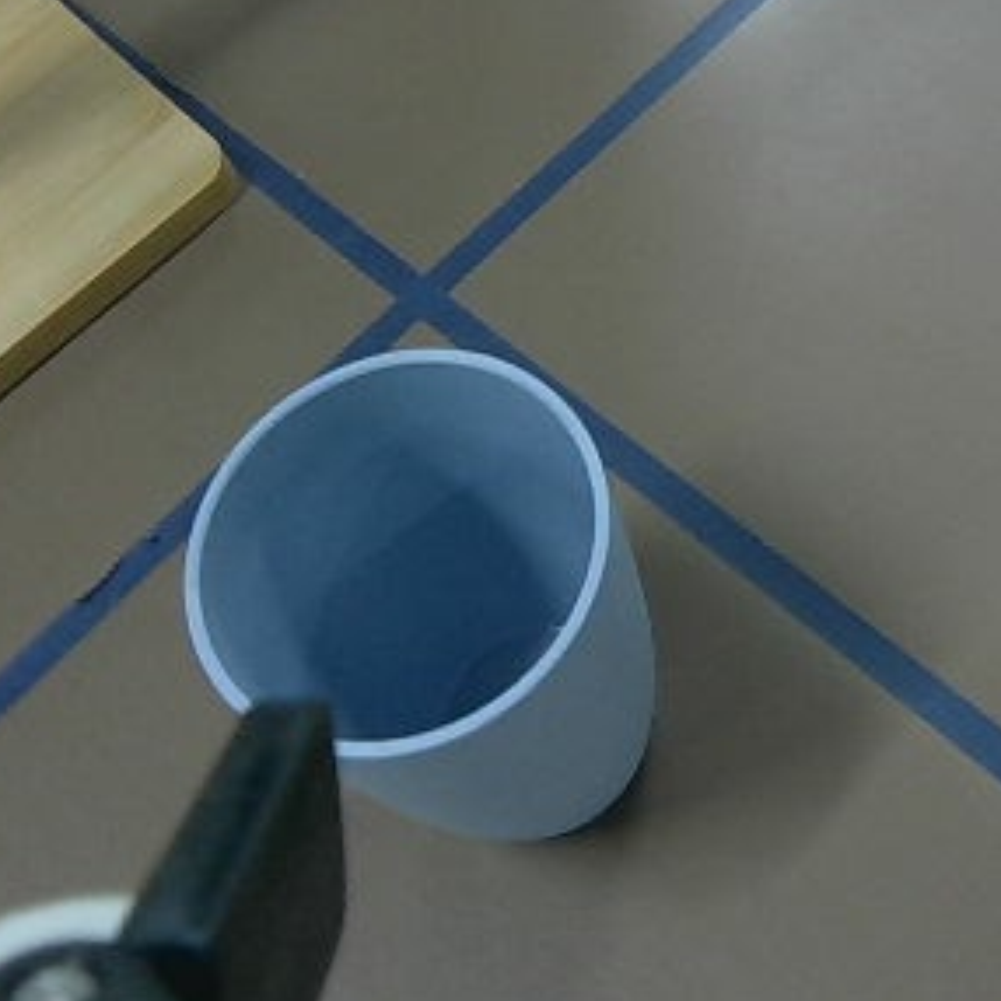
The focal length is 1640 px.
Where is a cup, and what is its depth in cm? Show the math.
Location: (411, 558)
Endpoints: (239, 446), (650, 719)
Apparent span = √((650 − 239)² + (719 − 446)²) = 493 px
Actual span ≈ 10.1 cm
Depth = focal length × actual span ÷ apparent span = 1640 × 10.1 ÷ 493 = 33.6 cm
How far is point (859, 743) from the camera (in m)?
0.36
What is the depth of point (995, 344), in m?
0.41
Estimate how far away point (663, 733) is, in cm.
37.1
